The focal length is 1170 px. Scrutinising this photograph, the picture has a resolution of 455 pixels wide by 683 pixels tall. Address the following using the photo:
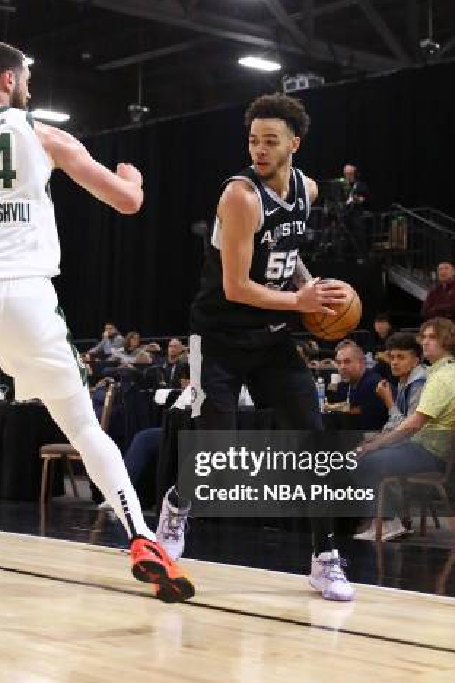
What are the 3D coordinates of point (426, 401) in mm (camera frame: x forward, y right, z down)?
(5841, 997, 299)

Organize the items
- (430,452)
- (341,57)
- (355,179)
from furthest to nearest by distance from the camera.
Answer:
(341,57) → (355,179) → (430,452)

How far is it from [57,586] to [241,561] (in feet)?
3.74

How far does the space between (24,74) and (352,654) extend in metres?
1.95

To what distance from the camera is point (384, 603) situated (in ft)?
12.6

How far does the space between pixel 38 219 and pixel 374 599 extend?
169 centimetres

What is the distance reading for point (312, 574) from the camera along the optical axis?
13.0 ft

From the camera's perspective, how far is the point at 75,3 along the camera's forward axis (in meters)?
18.0

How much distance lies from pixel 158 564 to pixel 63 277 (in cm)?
1794

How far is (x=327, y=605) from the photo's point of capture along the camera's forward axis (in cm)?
377

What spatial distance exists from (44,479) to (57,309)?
5007 millimetres

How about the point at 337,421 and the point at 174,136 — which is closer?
the point at 337,421

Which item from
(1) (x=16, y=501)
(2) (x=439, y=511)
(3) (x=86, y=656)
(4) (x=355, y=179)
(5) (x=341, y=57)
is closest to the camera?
(3) (x=86, y=656)

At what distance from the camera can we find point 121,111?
21.7 metres

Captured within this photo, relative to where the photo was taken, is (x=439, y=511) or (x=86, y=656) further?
(x=439, y=511)

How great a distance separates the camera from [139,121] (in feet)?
67.2

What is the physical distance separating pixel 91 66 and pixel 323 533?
705 inches

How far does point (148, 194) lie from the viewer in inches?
769

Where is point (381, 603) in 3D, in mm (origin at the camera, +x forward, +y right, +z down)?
(3825, 503, 858)

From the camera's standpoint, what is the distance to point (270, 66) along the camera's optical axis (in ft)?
59.6

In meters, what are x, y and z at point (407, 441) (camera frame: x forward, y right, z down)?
(5.90, 0.91, 0.51)

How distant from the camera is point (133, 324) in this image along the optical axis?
19432 mm

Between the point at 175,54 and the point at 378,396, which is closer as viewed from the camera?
the point at 378,396
